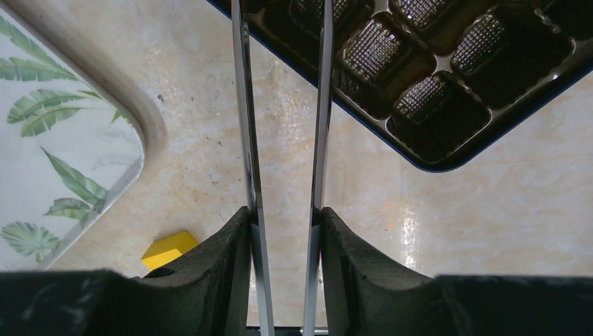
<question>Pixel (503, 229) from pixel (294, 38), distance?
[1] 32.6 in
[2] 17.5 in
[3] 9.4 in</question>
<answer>[3] 9.4 in</answer>
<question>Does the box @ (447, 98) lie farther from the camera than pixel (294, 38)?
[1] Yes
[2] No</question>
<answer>[1] Yes</answer>
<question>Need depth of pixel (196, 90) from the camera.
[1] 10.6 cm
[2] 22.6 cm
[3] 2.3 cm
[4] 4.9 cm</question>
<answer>[2] 22.6 cm</answer>
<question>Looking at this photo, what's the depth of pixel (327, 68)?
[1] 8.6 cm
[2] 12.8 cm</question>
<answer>[2] 12.8 cm</answer>
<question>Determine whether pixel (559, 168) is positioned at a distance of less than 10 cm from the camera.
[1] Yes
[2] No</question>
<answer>[2] No</answer>
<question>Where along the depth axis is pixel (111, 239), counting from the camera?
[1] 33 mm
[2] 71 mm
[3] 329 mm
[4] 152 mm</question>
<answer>[3] 329 mm</answer>
